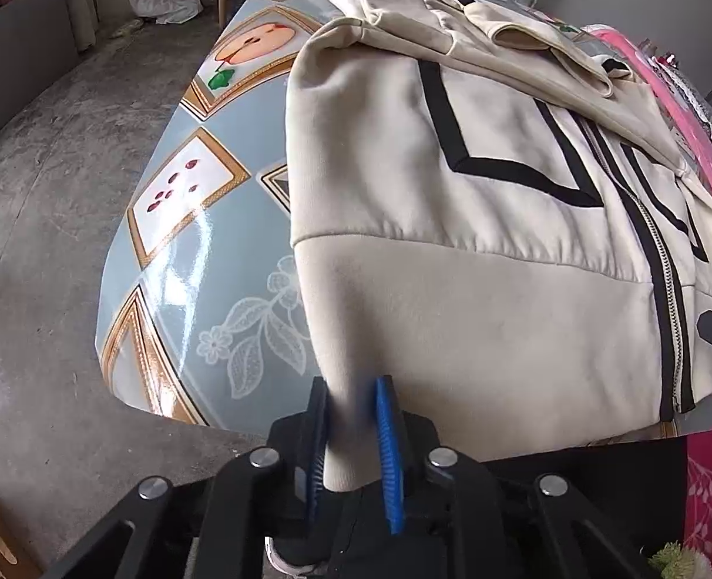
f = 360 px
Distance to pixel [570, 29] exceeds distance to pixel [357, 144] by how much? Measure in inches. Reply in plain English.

It's 11.9 inches farther away.

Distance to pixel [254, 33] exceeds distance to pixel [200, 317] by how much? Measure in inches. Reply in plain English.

It's 4.1 inches farther away.

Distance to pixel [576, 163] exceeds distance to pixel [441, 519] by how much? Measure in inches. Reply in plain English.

It's 5.9 inches farther away.

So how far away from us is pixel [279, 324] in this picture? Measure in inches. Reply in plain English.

Pixel [279, 324] sits about 5.1 inches away.

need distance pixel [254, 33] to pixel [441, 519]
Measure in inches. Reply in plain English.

I'd say 12.8 inches.

